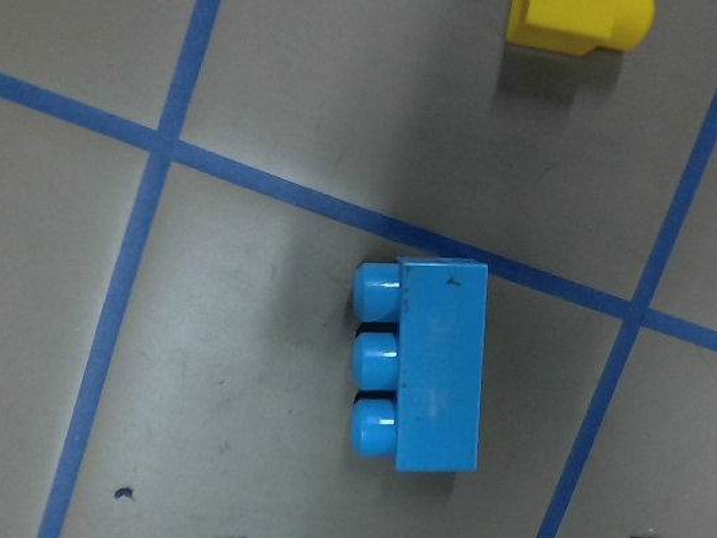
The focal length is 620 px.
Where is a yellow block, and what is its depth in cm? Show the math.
Pixel: (575, 27)
Opposite edges: (508, 27), (650, 27)
Size in the image = 650 − 508 = 142 px
True size ≈ 6.0 cm
Depth = focal length × true size / size in the image = 620 × 6.0 / 142 = 26.2 cm
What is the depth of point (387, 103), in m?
0.284
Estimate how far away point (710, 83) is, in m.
0.296
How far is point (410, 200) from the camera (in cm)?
29.2
